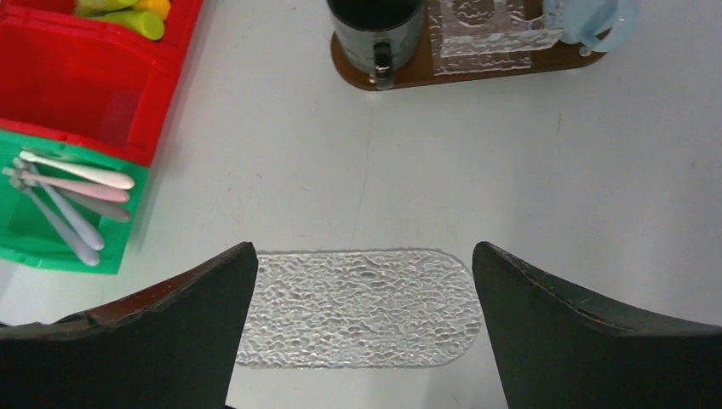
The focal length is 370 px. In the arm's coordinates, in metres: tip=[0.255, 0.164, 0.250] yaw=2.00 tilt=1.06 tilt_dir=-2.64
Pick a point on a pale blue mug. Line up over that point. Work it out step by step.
Pale blue mug: pixel (593, 16)
Where the gripper would land: (393, 260)
Gap right in the picture ≈ 0.182 m
Gap up in the picture ≈ 0.210 m
Picture right, in the arm's axes = (cos(yaw), sin(yaw)) = (cos(2.00), sin(2.00)) = (-0.416, 0.909)
Picture up, in the arm's axes = (-sin(yaw), cos(yaw)) = (-0.909, -0.416)
Move = gap right × picture right + gap up × picture up = 0.182 × (-0.416, 0.909) + 0.210 × (-0.909, -0.416) = (-0.267, 0.078) m
New position = tip + move = (0.255, 0.164) + (-0.267, 0.078) = (-0.012, 0.242) m
Distance to move = √((-0.267)² + 0.078²) = 0.278 m
Lined up before the move (within 0.02 m)? 0.278 ≥ 0.02, so no
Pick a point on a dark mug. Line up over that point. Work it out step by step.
Dark mug: pixel (377, 25)
Where the gripper would land: (393, 260)
Gap right in the picture ≈ -0.006 m
Gap up in the picture ≈ 0.198 m
Picture right, in the arm's axes = (cos(yaw), sin(yaw)) = (cos(2.00), sin(2.00)) = (-0.416, 0.909)
Picture up, in the arm's axes = (-sin(yaw), cos(yaw)) = (-0.909, -0.416)
Move = gap right × picture right + gap up × picture up = -0.006 × (-0.416, 0.909) + 0.198 × (-0.909, -0.416) = (-0.177, -0.088) m
New position = tip + move = (0.255, 0.164) + (-0.177, -0.088) = (0.078, 0.076) m
Distance to move = √((-0.177)² + (-0.088)²) = 0.198 m
Lined up before the move (within 0.02 m)? 0.198 ≥ 0.02, so no
